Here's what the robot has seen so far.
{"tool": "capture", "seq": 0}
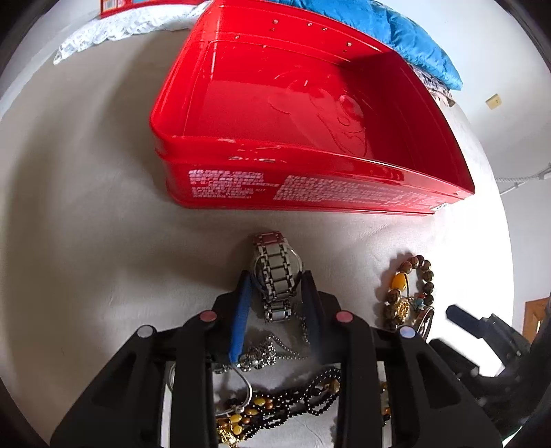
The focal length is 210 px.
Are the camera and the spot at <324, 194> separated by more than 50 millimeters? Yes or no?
Yes.
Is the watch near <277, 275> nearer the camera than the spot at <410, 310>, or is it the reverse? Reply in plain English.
For the watch near <277, 275> versus the spot at <410, 310>, closer to the camera is the watch near <277, 275>.
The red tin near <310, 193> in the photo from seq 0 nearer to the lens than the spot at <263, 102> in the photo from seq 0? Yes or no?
Yes.
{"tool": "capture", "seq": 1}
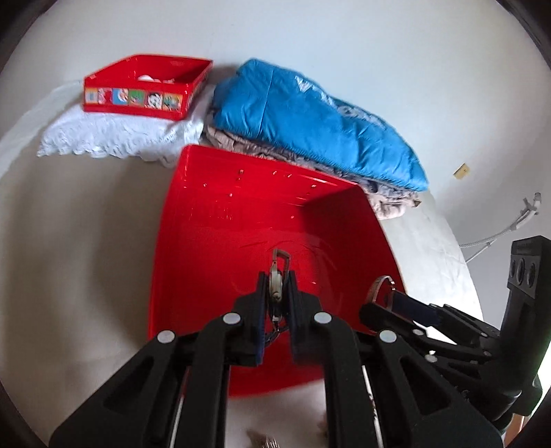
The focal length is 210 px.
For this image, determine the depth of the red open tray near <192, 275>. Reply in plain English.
The z-distance from the camera to the red open tray near <192, 275> is 197 millimeters.
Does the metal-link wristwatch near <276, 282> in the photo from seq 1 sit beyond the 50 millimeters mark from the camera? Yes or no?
Yes.
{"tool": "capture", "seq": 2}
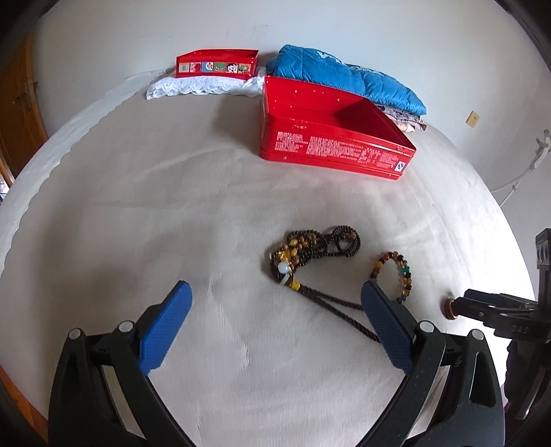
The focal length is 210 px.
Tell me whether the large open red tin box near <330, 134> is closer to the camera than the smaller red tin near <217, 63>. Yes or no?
Yes.
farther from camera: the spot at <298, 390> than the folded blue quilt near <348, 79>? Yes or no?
No.
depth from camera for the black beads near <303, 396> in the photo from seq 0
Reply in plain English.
The camera is separated from the black beads near <303, 396> in the photo from seq 0 by 108 millimeters.
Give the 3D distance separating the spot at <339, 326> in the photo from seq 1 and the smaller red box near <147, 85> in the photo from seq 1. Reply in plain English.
From the spot at <339, 326> in the photo from seq 1 to the smaller red box near <147, 85> in the photo from seq 1 it is 390 millimeters.
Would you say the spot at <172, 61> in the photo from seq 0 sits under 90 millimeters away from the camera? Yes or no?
No.
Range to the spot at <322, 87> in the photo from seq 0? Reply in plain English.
Measured from the camera, the spot at <322, 87> in the photo from seq 0 is 199 millimeters away.
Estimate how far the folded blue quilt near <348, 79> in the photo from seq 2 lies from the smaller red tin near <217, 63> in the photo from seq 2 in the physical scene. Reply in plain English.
The vector from the smaller red tin near <217, 63> in the photo from seq 2 to the folded blue quilt near <348, 79> in the photo from seq 2 has a length of 353 millimeters.
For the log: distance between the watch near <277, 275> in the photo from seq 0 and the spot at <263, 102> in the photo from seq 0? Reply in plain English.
The segment joining the watch near <277, 275> in the photo from seq 0 and the spot at <263, 102> in the photo from seq 0 has a length of 147 millimeters.
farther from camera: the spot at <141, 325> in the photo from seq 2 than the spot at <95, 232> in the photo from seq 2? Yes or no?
No.
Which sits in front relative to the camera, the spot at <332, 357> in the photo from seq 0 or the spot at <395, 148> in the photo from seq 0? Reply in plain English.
Out of the spot at <332, 357> in the photo from seq 0 and the spot at <395, 148> in the photo from seq 0, closest to the camera is the spot at <332, 357> in the photo from seq 0.
